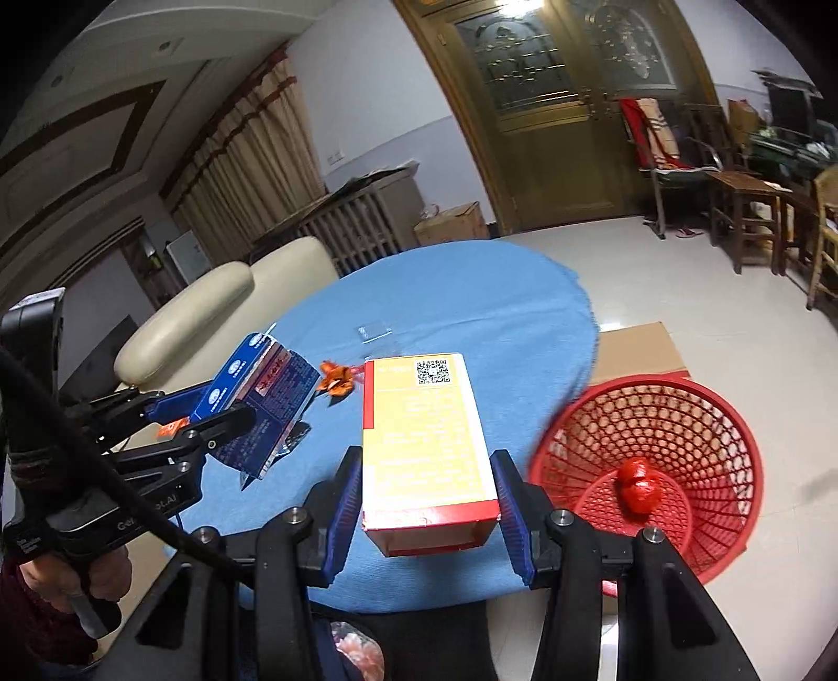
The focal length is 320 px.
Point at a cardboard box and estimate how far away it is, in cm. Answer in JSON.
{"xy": [429, 483], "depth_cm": 10.1}
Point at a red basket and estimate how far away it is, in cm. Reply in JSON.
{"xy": [694, 438], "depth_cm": 26.8}
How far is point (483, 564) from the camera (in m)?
0.236
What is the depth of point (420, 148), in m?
2.234
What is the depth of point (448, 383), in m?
0.129
